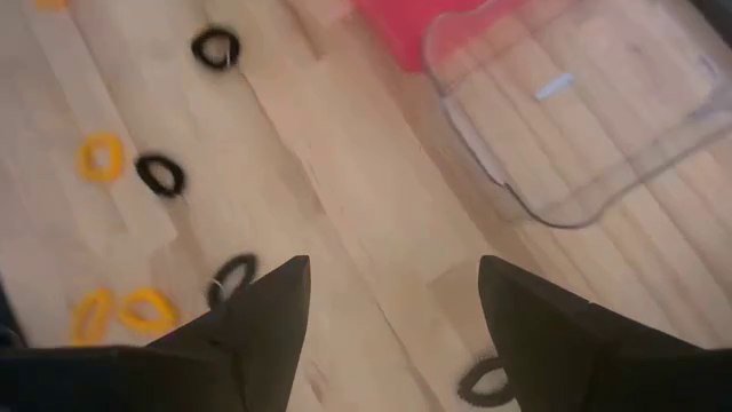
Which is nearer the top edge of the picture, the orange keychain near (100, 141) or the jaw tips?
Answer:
The orange keychain near (100, 141)
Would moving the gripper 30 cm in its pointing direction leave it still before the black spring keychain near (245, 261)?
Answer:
No
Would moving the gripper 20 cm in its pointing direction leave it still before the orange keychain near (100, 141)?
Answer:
Yes
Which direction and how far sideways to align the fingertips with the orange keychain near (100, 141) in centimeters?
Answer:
Left 29.1 cm
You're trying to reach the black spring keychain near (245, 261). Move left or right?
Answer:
Left
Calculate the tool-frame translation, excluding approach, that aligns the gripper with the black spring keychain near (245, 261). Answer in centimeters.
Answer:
Left 12.8 cm and down 12.2 cm
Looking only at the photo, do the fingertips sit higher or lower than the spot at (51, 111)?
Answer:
Lower
